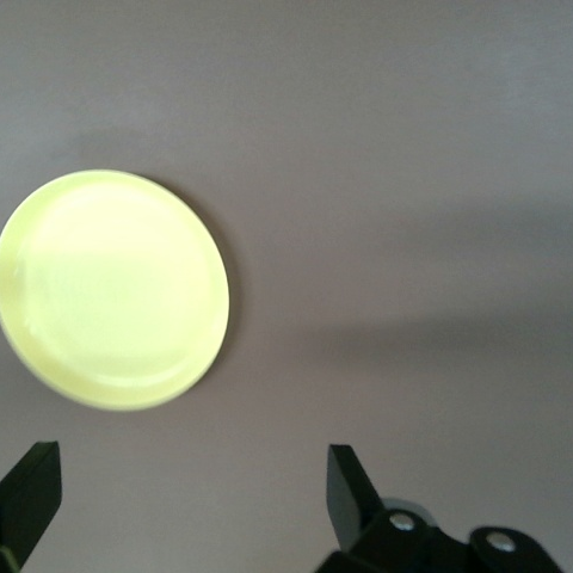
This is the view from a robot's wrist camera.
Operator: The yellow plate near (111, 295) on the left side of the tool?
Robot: yes
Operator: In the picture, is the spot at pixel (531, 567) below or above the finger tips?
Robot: below
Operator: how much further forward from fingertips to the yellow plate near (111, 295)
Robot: 19.8 centimeters
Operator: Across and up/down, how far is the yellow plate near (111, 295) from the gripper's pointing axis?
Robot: left 7.8 centimeters; up 3.2 centimeters
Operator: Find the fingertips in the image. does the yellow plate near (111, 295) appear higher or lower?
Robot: higher
